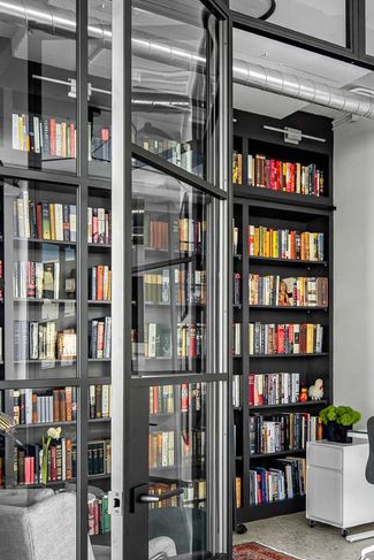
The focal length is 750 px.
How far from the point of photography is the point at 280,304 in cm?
576

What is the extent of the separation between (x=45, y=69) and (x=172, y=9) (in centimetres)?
41

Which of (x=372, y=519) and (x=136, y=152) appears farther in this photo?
(x=372, y=519)

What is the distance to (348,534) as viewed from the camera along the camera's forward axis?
4.92m

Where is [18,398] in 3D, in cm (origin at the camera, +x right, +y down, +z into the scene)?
(-46, 33, 214)

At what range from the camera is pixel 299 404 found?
229 inches

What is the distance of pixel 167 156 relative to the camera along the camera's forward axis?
7.18ft

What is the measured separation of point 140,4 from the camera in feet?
6.76

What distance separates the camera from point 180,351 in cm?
224

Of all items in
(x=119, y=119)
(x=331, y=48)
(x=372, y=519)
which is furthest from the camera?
(x=372, y=519)

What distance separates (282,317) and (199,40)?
12.5 feet

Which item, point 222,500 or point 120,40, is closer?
point 120,40

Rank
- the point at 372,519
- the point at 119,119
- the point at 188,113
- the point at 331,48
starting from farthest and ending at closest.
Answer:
the point at 372,519
the point at 331,48
the point at 188,113
the point at 119,119

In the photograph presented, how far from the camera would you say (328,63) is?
476 cm

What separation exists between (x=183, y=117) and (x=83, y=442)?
3.33 feet

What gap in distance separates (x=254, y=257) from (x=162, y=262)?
353 centimetres

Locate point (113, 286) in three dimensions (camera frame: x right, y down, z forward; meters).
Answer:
(-0.18, 0.02, 1.94)

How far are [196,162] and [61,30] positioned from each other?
555 millimetres

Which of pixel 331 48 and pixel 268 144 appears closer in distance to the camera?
pixel 331 48

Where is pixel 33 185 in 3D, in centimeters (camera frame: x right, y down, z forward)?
(-43, -27, 219)

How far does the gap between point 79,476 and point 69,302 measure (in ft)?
1.67

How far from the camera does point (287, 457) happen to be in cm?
576

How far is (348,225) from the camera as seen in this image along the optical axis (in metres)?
5.93
